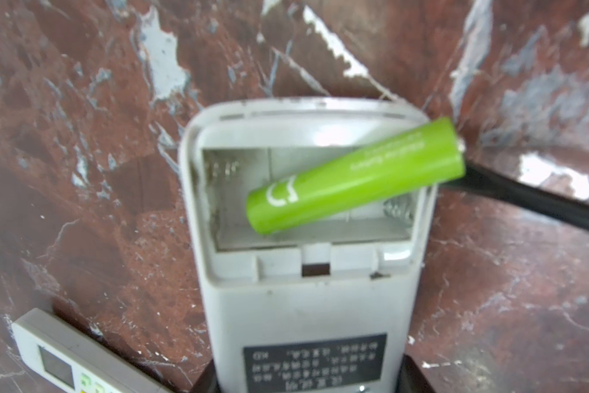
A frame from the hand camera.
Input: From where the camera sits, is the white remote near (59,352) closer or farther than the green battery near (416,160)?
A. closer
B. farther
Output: B. farther
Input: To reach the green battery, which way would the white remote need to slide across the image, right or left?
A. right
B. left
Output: A. right
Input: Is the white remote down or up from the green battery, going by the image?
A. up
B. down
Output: B. down
